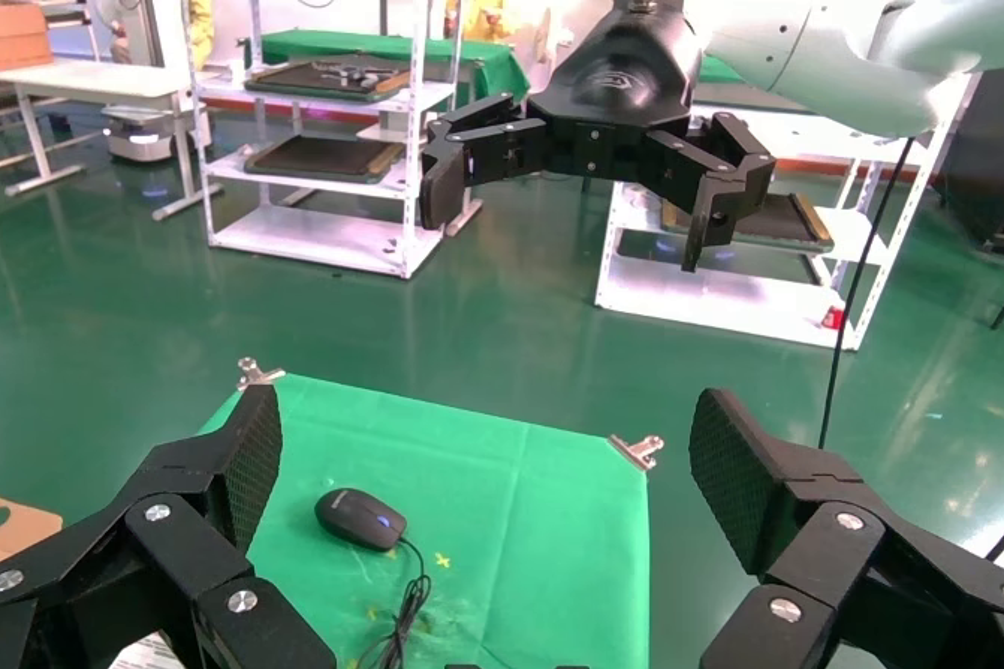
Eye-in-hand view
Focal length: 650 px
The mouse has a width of fifty-four millimetres.
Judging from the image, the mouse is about ninety-nine millimetres long.
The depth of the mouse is six hundred ninety-nine millimetres.
